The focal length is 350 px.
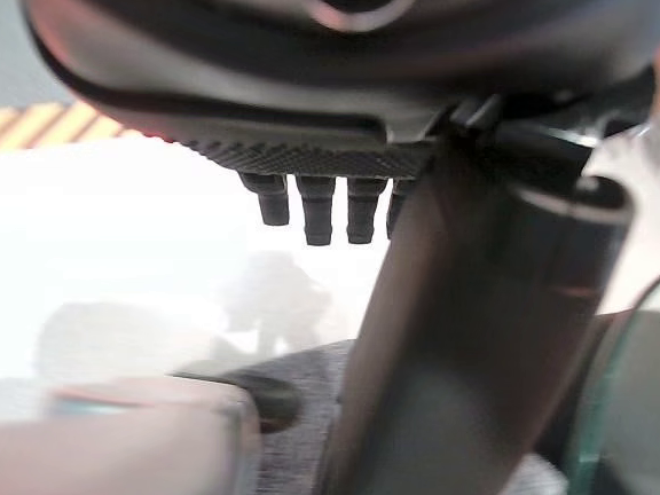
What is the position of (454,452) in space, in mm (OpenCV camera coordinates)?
(24, 39, 64)

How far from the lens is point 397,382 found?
6.5 cm

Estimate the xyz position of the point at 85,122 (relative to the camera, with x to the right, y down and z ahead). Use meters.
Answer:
(-0.369, -0.189, 0.540)

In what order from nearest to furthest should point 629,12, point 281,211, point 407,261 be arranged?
point 629,12 < point 407,261 < point 281,211

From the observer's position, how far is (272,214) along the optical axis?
166mm

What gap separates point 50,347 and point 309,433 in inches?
13.84

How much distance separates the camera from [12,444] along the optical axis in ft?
0.375

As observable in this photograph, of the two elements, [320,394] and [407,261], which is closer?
[407,261]

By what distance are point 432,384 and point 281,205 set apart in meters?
0.117

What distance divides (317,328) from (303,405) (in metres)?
0.112

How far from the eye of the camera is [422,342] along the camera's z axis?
6.1cm

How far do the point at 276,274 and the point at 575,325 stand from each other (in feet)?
1.645

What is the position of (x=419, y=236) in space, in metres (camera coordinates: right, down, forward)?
(0.016, -0.002, 0.061)

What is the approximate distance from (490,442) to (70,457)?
0.142 metres

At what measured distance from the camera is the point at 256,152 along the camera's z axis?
0.241ft

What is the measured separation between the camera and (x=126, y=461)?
13.6cm

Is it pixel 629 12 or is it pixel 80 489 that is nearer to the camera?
pixel 629 12

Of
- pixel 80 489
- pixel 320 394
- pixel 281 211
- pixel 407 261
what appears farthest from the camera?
pixel 320 394

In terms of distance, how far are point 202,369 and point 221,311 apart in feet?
0.271

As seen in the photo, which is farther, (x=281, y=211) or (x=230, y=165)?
(x=281, y=211)

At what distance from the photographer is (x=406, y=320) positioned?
0.204 ft

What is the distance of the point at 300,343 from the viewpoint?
0.521 m

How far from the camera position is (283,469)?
1.521 feet
